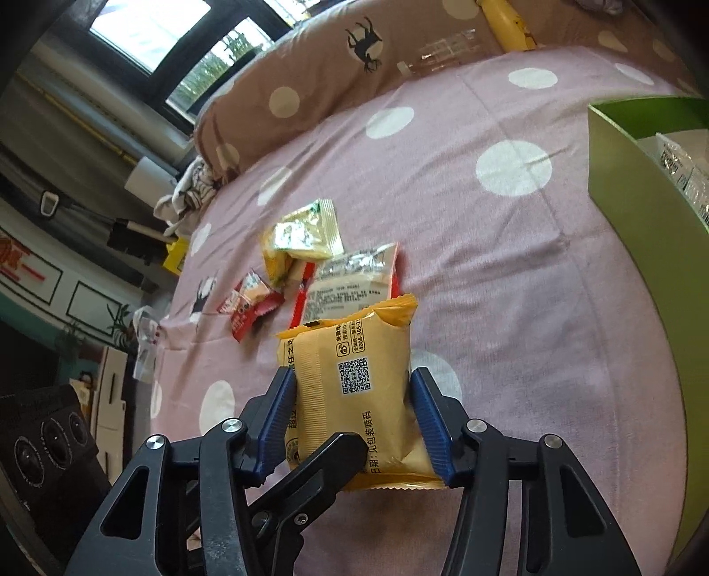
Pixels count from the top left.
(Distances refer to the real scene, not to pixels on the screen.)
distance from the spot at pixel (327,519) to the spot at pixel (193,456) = 12.0 centimeters
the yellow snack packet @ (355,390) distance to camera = 10.6 centimeters
